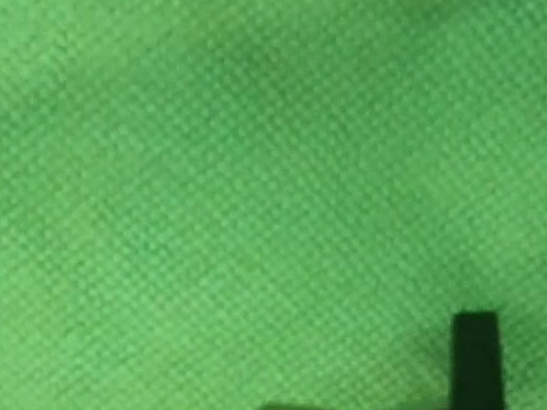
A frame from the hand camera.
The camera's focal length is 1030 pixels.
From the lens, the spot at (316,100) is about 17.0 centimetres away.
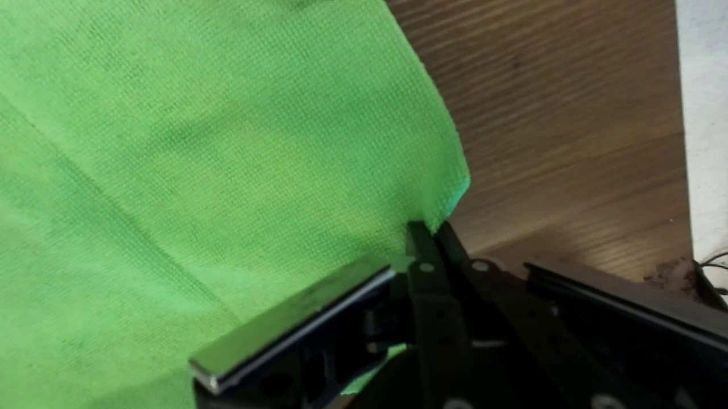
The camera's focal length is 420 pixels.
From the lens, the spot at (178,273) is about 19.8 centimetres away.
